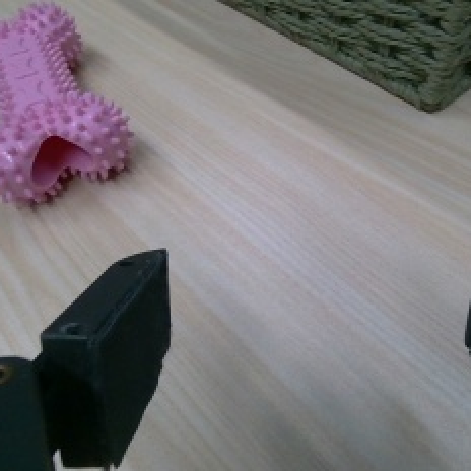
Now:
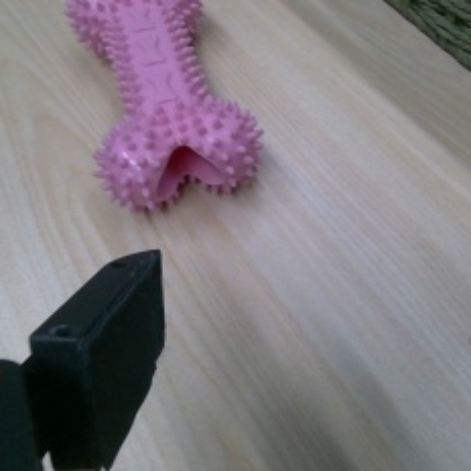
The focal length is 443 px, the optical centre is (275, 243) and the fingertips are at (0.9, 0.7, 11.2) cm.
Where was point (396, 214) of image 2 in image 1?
[264, 174]
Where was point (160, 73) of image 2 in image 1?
[32, 82]
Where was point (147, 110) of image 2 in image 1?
[17, 112]
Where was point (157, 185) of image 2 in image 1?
[31, 172]
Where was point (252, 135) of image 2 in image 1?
[117, 118]
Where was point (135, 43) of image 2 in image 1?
[9, 64]
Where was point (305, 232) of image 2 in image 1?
[182, 201]
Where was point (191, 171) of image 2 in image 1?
[70, 163]
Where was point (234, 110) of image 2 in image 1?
[97, 100]
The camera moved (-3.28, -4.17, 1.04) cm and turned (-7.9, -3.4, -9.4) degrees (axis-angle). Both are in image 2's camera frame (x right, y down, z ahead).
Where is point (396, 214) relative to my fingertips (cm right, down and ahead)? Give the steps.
Same point in image 1: (264, 174)
Lens distortion: small
Without the rotation = (264, 174) rotated by (7.9, 3.4, 9.4) degrees = (307, 111)
Parallax in y = 111 - 214 = -103 px
Pixels from centre = 111 - 243 = -132 px
Depth = (focal length · move down - pixels from centre · move ahead) / parallax = (443 · (-4.17) - (-132) · 1.04) / (-103) = (-1847.31 - (-137.28)) / (-103) = -1710.03 / (-103) = 16.6 cm
Right of the camera = (x - centre x) · depth / focal length = (396 - 275) · 16.6 / 443 = 4.5 cm
Down from the camera = (y - centre y) · depth / focal length = (214 - 243) · 16.6 / 443 = -1.1 cm
Offset = (right, down, depth) - fingertips = (4.5, -1.1, 16.6) - (0.9, 0.7, 11.2) = (3.6, -1.8, 5.4) cm
Would the fingertips close on that exact spot? no
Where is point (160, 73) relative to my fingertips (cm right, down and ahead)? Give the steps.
Same point in image 1: (32, 82)
Lens distortion: small
Without the rotation = (32, 82) rotated by (7.9, 3.4, 9.4) degrees = (85, -23)
Parallax in y = -23 - 73 = -96 px
Pixels from centre = -23 - 243 = -266 px
Depth = (focal length · move down - pixels from centre · move ahead) / parallax = (443 · (-4.17) - (-266) · 1.04) / (-96) = (-1847.31 - (-276.64)) / (-96) = -1570.67 / (-96) = 16.4 cm
Right of the camera = (x - centre x) · depth / focal length = (160 - 275) · 16.4 / 443 = -4.3 cm
Down from the camera = (y - centre y) · depth / focal length = (73 - 243) · 16.4 / 443 = -6.3 cm
Offset = (right, down, depth) - fingertips = (-4.3, -6.3, 16.4) - (0.9, 0.7, 11.2) = (-5.2, -7.0, 5.2) cm
Would the fingertips close on that exact spot? no
